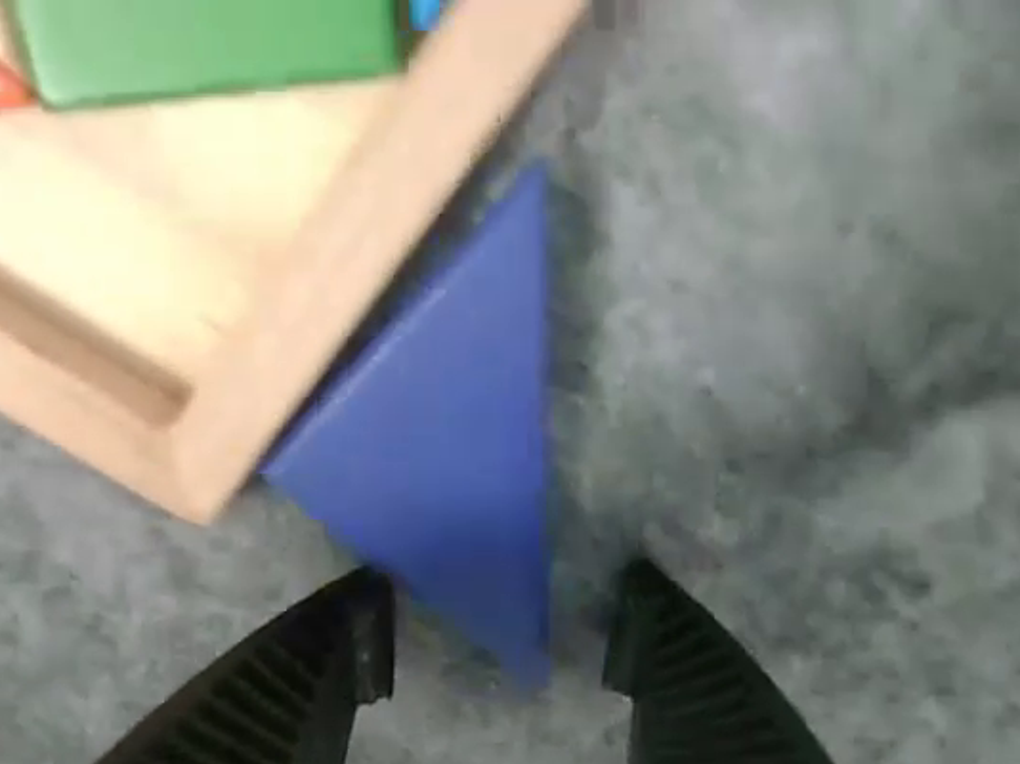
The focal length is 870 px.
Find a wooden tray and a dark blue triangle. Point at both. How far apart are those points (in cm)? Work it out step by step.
Wooden tray: at (346, 251), depth ≈ 9.2 cm
Dark blue triangle: at (449, 461), depth ≈ 10.3 cm
Offset in the image plane ≈ 2.5 cm
Depth offset = 10.3 - 9.2 = 1.1 cm
Total distance = √(offset in the image plane² + depth offset²) = √(2.5² + 1.1²) = 2.7 cm
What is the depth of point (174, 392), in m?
0.103
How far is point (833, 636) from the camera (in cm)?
12.3
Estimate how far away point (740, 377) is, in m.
0.108
